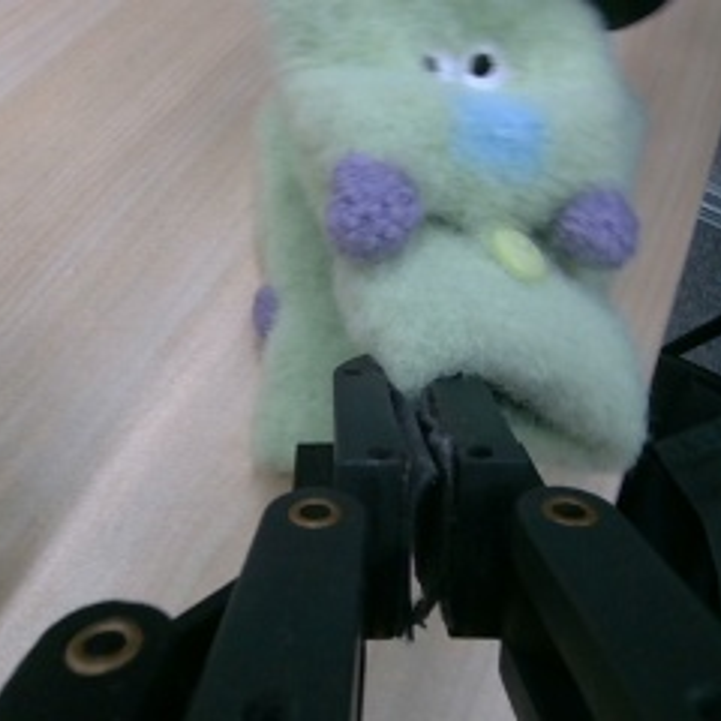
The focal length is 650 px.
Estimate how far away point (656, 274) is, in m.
0.188
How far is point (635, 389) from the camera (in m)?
0.118
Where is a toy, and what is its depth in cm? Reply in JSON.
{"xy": [452, 124], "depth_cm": 11.1}
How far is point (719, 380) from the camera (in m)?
0.367
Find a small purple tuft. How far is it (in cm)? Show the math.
Location: (374, 208)
Opposite edges: (331, 196), (415, 228)
Span in pixels = √((415 − 331)² + (228 − 196)²) = 90 px
Actual span ≈ 1.5 cm
Distance from the camera = focal length × actual span / span in pixels = 650 × 1.5 / 90 = 10.8 cm
